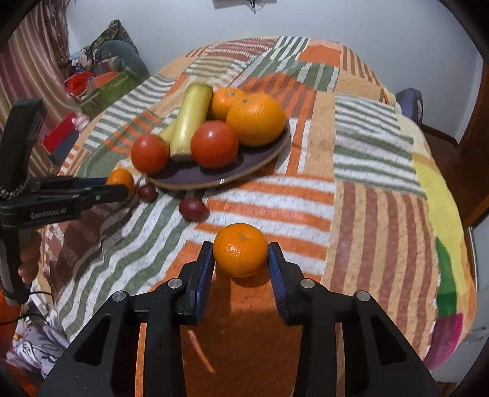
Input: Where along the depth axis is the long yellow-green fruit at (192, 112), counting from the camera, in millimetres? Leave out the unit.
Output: 203
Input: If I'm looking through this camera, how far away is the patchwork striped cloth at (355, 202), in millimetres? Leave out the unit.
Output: 148
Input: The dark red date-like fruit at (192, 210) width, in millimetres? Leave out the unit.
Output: 27
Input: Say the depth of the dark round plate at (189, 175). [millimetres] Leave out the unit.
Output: 203
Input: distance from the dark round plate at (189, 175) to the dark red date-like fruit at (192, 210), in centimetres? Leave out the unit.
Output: 5.6
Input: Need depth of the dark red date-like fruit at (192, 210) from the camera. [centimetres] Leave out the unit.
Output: 16.3
